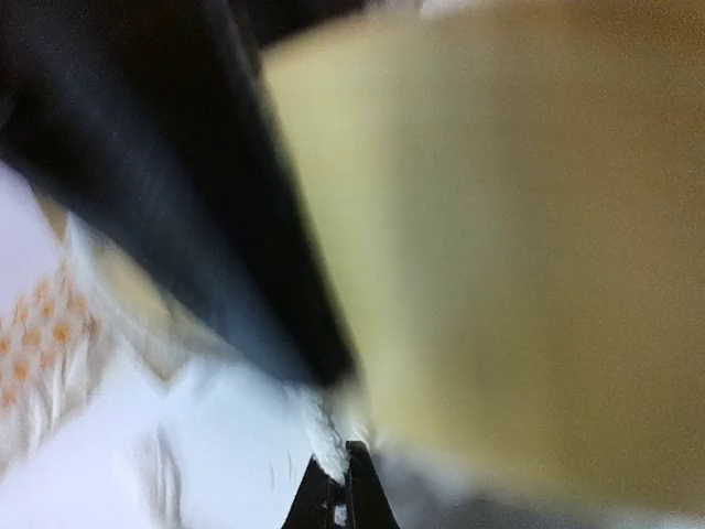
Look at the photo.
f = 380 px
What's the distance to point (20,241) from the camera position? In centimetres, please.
28.5 centimetres from the camera.
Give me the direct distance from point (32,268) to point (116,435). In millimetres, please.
The distance is about 256 millimetres.
